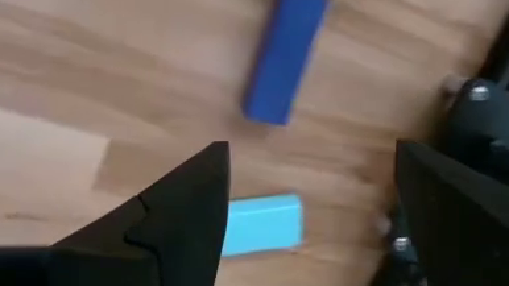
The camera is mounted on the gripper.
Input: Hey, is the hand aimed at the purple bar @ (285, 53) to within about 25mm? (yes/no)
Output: Yes
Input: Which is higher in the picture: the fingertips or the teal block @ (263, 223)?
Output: The fingertips
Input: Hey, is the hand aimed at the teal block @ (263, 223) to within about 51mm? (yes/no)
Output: No
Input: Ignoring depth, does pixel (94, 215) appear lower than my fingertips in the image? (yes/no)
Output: Yes
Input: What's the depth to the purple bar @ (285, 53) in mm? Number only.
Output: 232
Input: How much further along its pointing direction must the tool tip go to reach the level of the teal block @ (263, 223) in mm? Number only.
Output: 120
